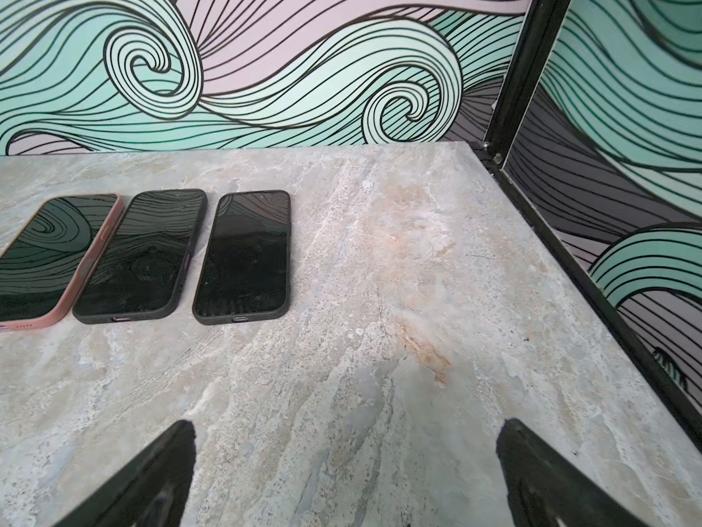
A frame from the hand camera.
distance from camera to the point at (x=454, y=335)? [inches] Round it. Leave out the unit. 9
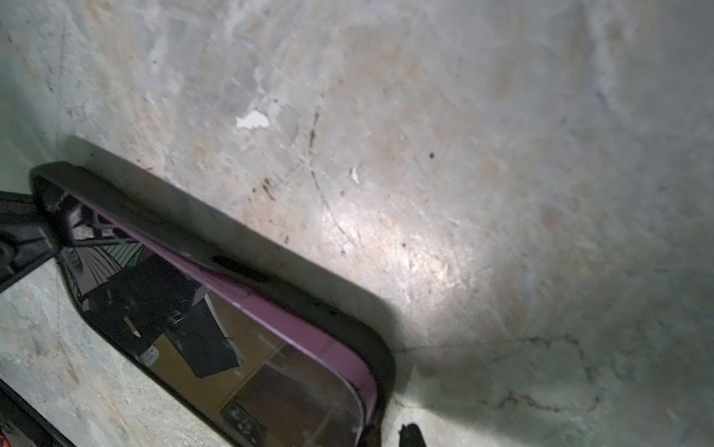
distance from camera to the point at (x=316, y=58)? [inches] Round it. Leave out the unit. 3
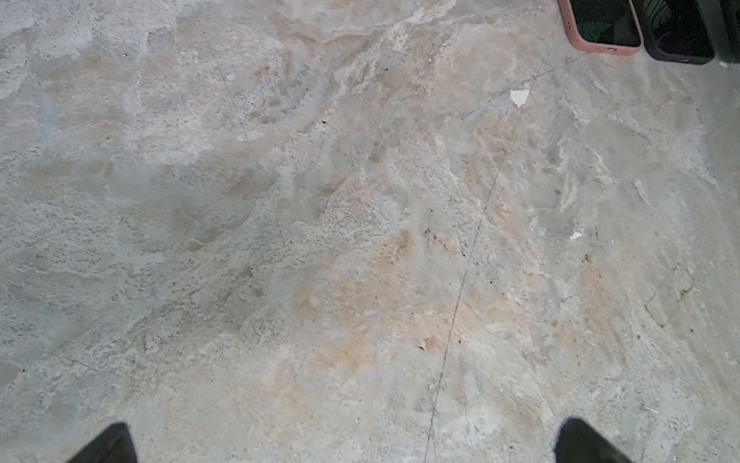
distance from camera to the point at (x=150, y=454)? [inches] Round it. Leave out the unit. 9
